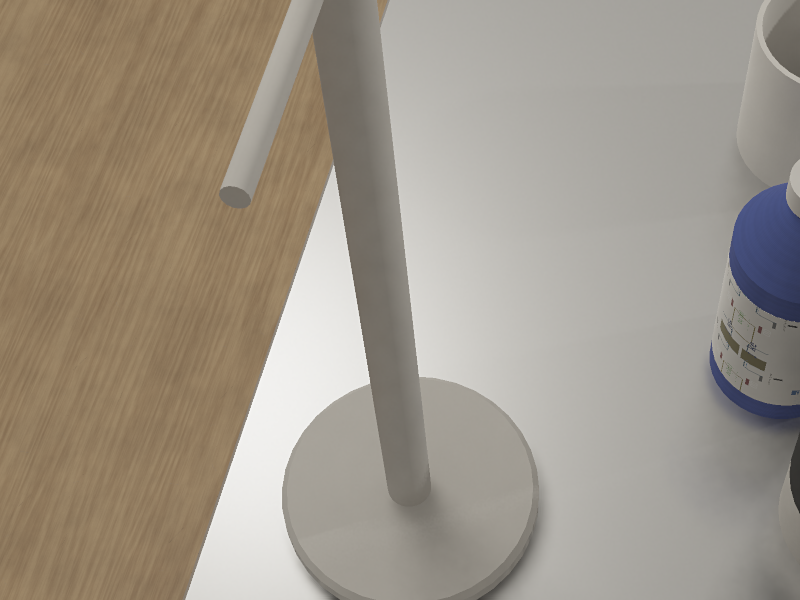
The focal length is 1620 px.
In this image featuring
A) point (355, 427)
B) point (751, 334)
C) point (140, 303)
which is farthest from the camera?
point (140, 303)

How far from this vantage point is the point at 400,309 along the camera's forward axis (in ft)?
2.13

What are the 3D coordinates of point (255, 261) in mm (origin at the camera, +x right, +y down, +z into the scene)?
(-156, -42, 1751)

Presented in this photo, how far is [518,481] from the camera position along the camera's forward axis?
80.6cm

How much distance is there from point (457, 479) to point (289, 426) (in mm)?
97

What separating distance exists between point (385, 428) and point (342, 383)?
0.13 meters

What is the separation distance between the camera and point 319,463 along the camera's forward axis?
81.8 centimetres

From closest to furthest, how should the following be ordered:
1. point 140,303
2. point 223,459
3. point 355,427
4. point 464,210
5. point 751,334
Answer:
point 751,334 < point 355,427 < point 464,210 < point 223,459 < point 140,303

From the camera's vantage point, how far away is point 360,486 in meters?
0.81

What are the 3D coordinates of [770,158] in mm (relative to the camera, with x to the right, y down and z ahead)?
(203, -78, 888)

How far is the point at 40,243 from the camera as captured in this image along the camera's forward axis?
1782mm

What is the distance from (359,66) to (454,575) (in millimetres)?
338

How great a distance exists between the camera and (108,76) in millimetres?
1901

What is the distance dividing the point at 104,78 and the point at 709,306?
1.18m

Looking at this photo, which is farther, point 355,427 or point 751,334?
point 355,427

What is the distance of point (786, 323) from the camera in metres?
0.75

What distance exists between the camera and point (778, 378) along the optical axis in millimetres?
796

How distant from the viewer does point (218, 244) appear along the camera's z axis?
1766 mm

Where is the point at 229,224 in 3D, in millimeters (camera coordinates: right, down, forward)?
(-187, -83, 1779)

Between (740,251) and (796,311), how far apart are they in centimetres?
3.7

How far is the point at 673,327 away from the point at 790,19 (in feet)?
0.60

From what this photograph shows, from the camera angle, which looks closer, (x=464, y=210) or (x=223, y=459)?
(x=464, y=210)

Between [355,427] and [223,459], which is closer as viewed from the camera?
[355,427]
